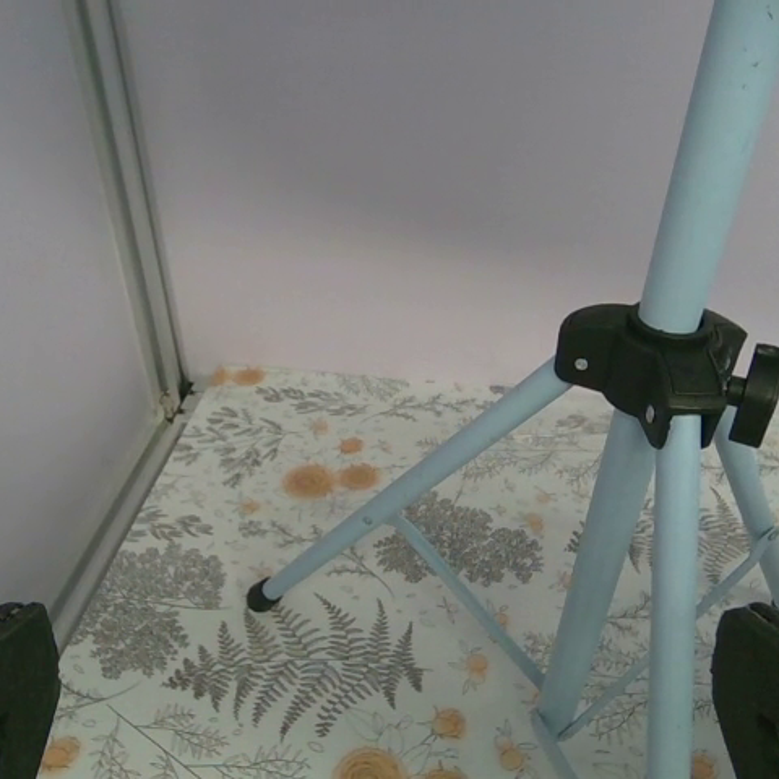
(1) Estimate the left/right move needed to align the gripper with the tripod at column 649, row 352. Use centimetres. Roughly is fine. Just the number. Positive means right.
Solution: 8
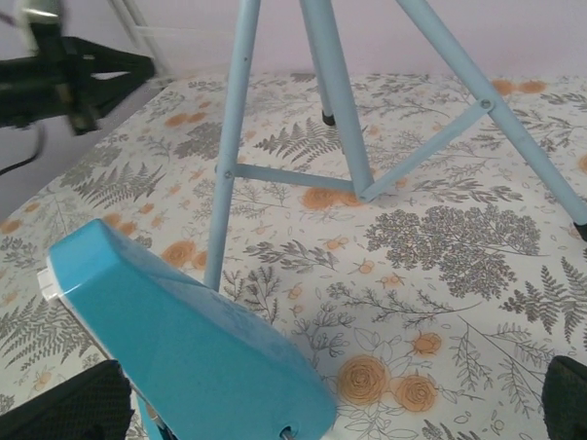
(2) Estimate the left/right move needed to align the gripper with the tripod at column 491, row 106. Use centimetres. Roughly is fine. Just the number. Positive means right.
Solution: 10
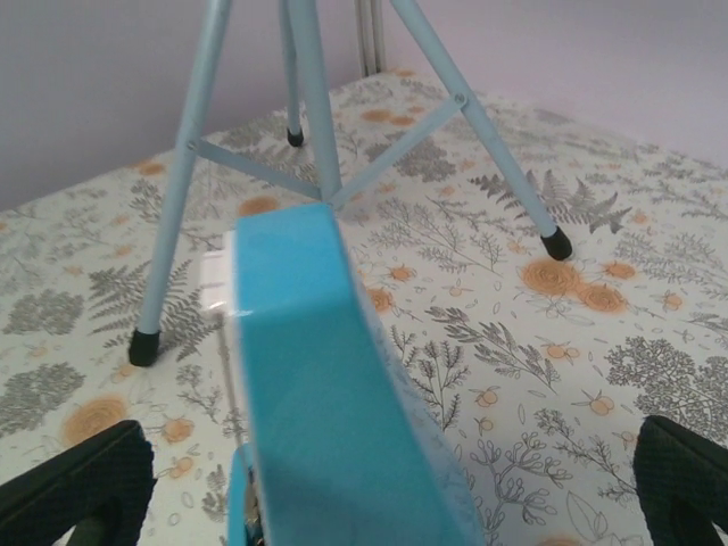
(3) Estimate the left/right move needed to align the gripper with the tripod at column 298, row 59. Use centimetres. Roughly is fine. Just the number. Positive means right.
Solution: -7
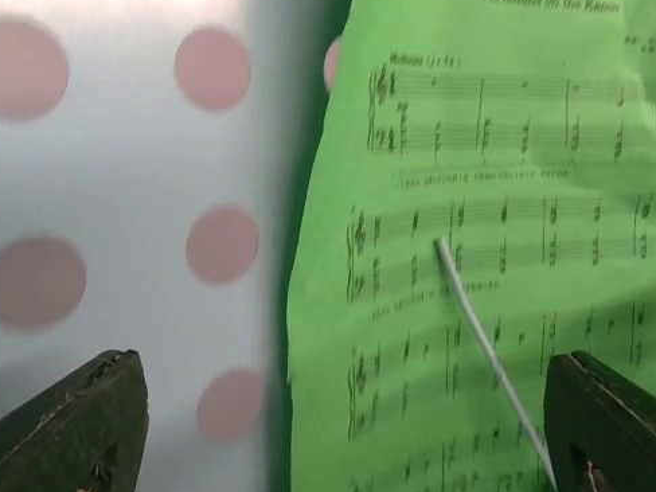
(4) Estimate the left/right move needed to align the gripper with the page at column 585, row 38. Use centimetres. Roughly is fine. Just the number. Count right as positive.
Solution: 8
